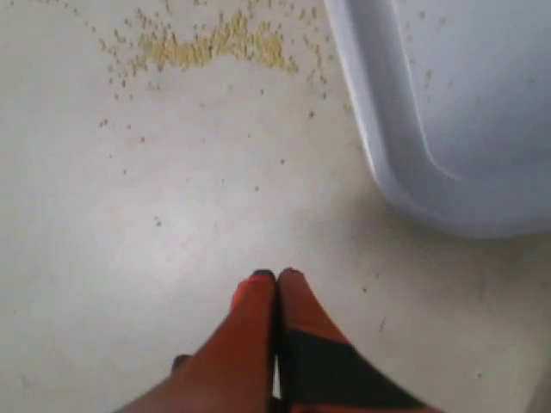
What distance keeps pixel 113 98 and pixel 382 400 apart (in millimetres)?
152

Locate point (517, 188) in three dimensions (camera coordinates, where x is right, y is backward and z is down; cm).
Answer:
(7.4, -13.1, 0.0)

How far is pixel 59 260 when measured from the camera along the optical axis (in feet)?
0.667

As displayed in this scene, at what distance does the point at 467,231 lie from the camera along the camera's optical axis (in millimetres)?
134

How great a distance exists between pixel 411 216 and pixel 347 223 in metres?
0.024

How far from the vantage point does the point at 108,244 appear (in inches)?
7.56

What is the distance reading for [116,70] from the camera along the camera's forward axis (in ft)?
0.552

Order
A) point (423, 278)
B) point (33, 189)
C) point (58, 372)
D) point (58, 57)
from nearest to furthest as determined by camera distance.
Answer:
point (423, 278) < point (58, 57) < point (33, 189) < point (58, 372)

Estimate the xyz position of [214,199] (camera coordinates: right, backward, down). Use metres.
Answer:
(-0.024, -0.169, 0.005)

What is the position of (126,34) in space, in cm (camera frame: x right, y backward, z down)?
(-5.6, -16.3, -5.8)

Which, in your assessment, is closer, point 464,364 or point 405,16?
point 405,16

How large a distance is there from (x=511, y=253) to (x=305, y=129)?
7.9 cm

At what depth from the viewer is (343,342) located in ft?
0.266

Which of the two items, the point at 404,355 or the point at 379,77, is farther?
the point at 404,355

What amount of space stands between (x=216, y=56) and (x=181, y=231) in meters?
0.073

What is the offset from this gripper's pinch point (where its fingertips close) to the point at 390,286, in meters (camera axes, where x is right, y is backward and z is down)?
(0.041, -0.036, 0.004)

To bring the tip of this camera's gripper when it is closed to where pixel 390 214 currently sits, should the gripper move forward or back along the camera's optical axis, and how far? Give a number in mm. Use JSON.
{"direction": "forward", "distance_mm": 29}

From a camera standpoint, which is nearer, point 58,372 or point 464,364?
point 464,364

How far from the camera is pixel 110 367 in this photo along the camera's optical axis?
0.695 ft

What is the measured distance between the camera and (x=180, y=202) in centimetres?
17.4

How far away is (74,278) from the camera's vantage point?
0.204m

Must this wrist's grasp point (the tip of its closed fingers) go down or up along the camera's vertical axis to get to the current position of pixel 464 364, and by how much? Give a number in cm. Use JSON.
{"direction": "down", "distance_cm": 3.2}

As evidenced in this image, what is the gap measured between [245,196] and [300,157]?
0.027 m

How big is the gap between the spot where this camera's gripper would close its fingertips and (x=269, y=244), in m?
0.048

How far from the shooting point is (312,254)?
162mm

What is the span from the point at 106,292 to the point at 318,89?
0.448 ft

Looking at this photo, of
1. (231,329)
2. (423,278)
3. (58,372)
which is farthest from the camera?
(58,372)
